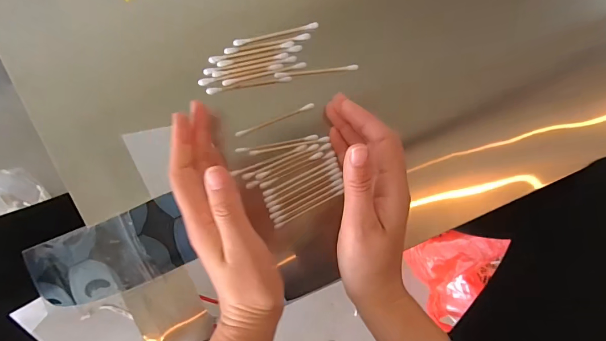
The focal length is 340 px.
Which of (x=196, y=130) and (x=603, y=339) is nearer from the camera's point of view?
(x=196, y=130)

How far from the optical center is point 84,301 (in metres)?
0.293

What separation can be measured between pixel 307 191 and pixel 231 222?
103 mm

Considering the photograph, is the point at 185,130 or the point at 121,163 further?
the point at 121,163

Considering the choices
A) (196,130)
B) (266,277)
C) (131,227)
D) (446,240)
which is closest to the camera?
(266,277)

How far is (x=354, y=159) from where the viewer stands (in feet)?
0.737

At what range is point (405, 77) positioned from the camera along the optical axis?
59.0 centimetres

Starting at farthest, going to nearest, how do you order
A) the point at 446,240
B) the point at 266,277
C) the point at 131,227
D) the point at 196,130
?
the point at 446,240, the point at 131,227, the point at 196,130, the point at 266,277

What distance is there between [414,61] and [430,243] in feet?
1.030

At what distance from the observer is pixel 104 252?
28.9 cm

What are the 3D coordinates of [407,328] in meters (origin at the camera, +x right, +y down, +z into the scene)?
(0.070, 0.106, 0.232)

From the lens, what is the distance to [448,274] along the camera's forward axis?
0.595 metres

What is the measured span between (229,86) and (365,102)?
0.385 meters

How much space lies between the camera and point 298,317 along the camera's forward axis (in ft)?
2.627

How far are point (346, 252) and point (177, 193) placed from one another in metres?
0.121

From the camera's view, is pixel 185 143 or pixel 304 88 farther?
pixel 304 88

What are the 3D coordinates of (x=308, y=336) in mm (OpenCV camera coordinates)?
(12, 380, 792)

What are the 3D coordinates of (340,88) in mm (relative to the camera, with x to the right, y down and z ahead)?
(69, -150, 628)

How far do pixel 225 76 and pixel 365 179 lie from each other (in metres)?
0.147

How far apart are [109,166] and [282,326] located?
63.1 cm

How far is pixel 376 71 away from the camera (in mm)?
608

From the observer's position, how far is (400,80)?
0.596 meters

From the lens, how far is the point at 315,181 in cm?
30.2
